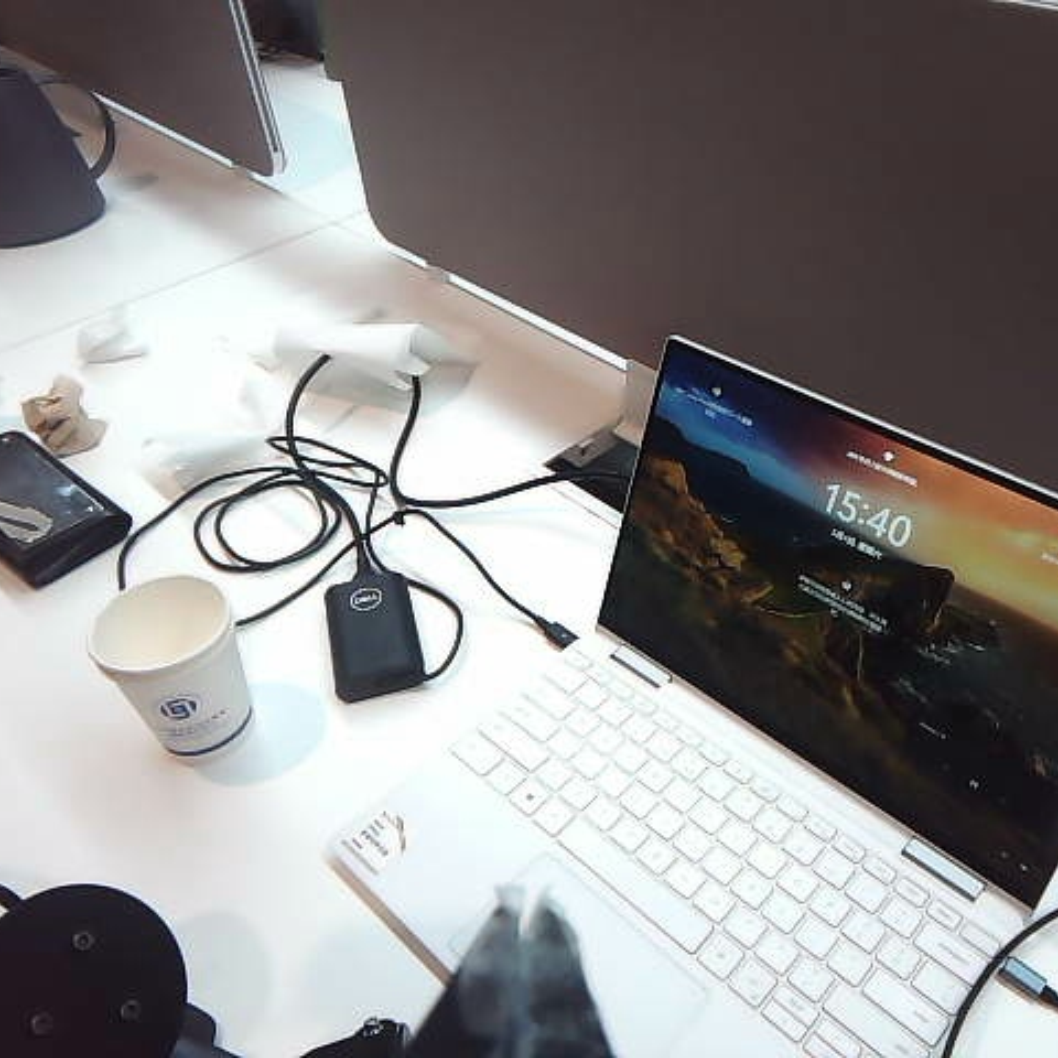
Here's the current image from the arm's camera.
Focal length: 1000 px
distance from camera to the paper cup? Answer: 52.4 cm
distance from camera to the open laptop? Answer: 53.0 cm
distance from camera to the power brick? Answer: 63.4 cm
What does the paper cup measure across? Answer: 6.8 cm
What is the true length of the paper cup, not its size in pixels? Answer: 11.1 cm
